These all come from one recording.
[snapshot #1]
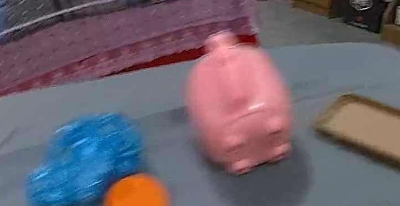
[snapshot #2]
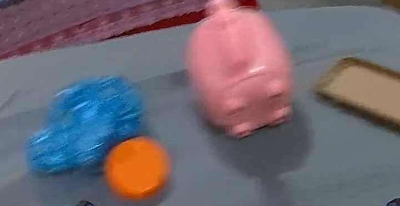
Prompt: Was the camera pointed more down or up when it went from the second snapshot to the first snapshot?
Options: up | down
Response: up

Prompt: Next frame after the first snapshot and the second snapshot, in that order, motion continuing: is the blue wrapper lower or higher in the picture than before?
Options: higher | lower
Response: higher

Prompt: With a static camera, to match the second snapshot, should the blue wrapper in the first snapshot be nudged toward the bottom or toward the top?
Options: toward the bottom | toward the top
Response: toward the top

